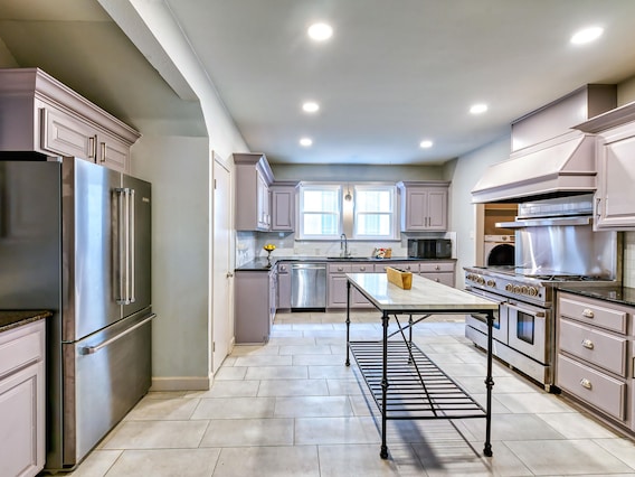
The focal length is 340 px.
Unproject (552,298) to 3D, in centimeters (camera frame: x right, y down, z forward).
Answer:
(194, 49, 282)

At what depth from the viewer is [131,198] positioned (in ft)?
7.89

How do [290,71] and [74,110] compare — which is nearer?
[74,110]

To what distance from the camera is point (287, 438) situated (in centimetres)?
223

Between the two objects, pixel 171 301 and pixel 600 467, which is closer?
pixel 600 467

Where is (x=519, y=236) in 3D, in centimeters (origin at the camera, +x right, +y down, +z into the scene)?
(235, -2, 398)

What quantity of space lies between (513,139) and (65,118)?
4185 mm

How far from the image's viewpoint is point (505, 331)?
133 inches

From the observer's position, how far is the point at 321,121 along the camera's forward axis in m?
3.99

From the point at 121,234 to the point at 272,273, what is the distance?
7.85 ft

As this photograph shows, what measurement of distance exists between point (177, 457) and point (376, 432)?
4.08ft

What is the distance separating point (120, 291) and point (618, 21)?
3542 millimetres

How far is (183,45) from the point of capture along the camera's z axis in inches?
89.0

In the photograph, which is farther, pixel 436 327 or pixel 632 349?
pixel 436 327

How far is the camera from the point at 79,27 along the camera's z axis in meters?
2.12

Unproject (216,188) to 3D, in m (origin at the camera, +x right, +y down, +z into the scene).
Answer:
(-0.92, -0.45, 3.15)

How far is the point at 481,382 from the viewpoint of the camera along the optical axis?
9.99 feet

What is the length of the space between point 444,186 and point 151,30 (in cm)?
543

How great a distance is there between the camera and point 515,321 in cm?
320

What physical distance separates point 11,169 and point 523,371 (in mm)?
4042

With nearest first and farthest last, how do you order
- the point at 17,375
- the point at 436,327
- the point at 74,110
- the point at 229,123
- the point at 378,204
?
the point at 17,375 < the point at 74,110 < the point at 229,123 < the point at 436,327 < the point at 378,204

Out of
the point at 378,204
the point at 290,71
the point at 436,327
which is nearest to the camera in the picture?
the point at 290,71

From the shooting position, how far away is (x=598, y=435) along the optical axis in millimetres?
2258
